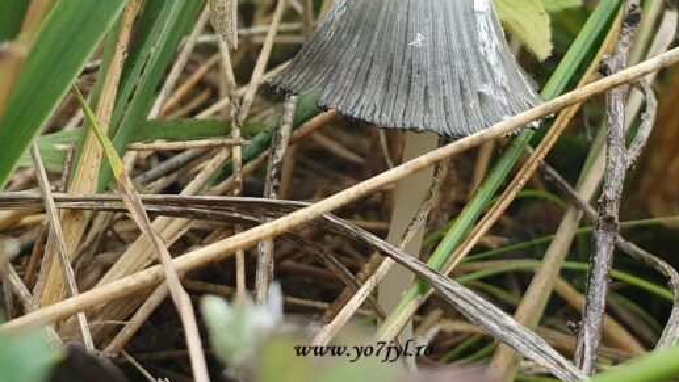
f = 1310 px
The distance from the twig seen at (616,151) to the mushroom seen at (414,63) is 1.5 inches.
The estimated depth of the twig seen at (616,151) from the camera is 7.5 inches.
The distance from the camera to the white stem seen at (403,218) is 7.7 inches.
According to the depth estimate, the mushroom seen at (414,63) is 6.8 inches from the camera.
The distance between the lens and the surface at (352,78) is 6.8 inches.
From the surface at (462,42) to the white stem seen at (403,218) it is 1.4 inches.
